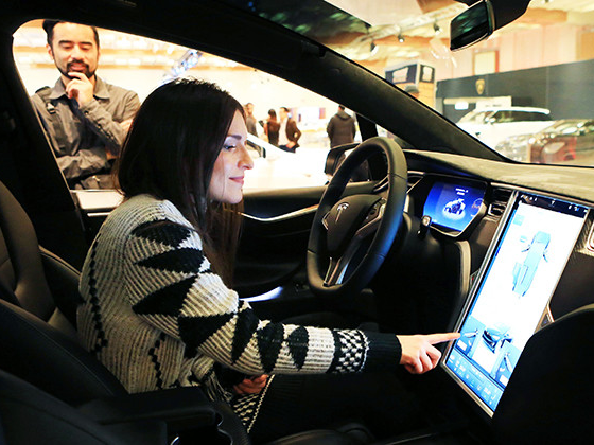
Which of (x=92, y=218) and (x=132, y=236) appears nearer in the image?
(x=132, y=236)

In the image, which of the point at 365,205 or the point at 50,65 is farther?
the point at 50,65

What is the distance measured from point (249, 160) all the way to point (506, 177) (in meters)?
0.64

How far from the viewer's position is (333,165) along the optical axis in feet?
8.31

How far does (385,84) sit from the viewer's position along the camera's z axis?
1.76 metres

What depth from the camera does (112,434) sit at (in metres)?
0.73

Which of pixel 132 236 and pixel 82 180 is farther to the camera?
pixel 82 180

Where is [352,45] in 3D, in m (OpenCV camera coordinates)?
(0.20, -0.65, 1.96)

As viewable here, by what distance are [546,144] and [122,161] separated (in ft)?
16.8

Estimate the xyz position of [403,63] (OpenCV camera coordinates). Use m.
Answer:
(0.45, -0.67, 2.25)

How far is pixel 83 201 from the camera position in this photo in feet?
7.56

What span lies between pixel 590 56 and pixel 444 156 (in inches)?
197

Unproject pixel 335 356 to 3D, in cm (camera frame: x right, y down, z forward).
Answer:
(8, 26, 104)

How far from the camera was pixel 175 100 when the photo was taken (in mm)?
1105

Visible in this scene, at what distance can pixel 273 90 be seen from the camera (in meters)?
5.02

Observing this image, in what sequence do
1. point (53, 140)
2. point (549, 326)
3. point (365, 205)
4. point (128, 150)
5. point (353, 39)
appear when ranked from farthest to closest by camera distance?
point (53, 140) → point (353, 39) → point (365, 205) → point (128, 150) → point (549, 326)

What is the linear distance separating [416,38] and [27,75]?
159cm

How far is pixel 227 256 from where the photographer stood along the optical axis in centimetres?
145

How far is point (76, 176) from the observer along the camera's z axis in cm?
239

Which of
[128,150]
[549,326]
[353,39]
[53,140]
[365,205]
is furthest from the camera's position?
[53,140]

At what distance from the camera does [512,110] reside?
6384 mm

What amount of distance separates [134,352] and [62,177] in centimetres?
125

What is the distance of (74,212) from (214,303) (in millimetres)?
1373
